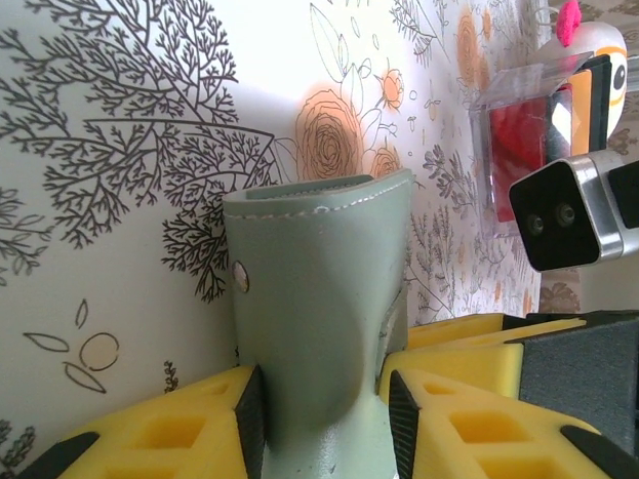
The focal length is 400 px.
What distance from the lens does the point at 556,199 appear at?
0.163 m

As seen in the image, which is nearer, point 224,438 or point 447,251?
point 224,438

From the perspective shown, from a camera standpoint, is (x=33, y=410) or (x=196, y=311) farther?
(x=196, y=311)

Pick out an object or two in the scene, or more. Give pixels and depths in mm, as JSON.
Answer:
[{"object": "holder", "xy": [318, 291], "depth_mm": 83}]

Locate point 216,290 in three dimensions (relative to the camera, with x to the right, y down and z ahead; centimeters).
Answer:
(-2.5, 1.3, 9.8)

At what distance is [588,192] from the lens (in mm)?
149

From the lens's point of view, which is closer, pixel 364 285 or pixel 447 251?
pixel 364 285

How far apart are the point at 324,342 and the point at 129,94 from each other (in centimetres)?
6.4

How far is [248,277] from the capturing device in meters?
0.084

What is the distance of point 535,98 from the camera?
26.0 centimetres

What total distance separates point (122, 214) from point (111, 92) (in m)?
0.023

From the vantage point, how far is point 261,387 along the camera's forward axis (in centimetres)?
8.9

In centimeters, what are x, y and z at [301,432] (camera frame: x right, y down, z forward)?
(-0.4, 4.6, 9.4)

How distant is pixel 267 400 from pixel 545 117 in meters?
0.264

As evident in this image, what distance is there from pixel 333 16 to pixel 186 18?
2.44 inches

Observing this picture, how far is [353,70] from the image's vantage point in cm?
14.3

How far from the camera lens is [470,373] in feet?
0.343

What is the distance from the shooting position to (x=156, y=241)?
0.276ft
